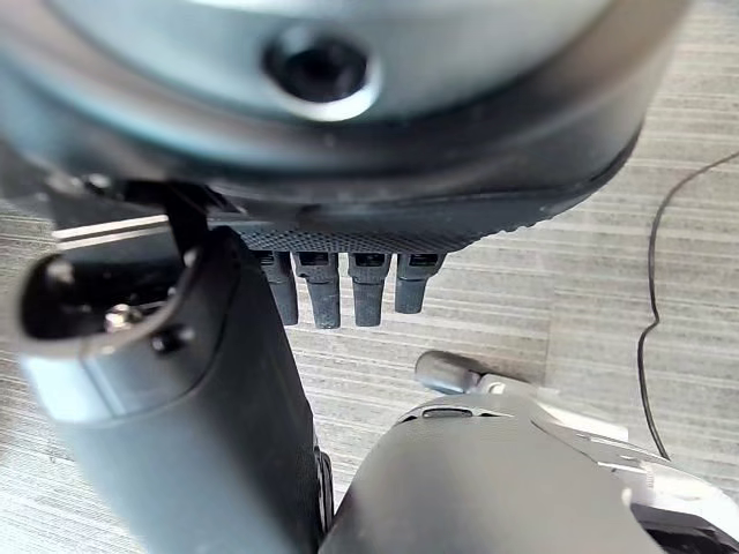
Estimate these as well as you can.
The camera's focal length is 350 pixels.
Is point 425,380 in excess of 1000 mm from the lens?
No.

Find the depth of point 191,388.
4.8 cm.

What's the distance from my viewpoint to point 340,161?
5.3 cm.

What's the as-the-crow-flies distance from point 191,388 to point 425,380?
64.8 cm.

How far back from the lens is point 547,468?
9.5 cm.

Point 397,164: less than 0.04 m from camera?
No.

